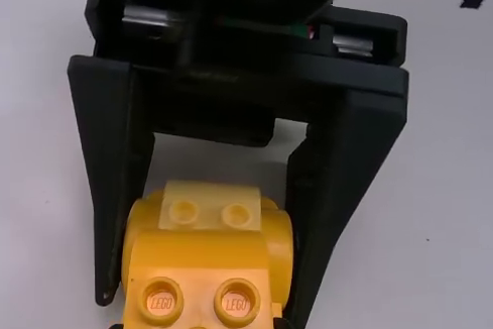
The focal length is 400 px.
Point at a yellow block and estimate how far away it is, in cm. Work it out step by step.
Position in the image: (209, 257)
Opposite edges: (125, 310), (272, 316)
Apparent size = √((272 − 125)² + (316 − 310)²) = 147 px
Actual size ≈ 3.2 cm
Depth = focal length × actual size / apparent size = 400 × 3.2 / 147 = 8.7 cm
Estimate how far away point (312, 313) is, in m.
0.15
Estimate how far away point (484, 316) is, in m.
0.15
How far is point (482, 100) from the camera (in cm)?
21.1
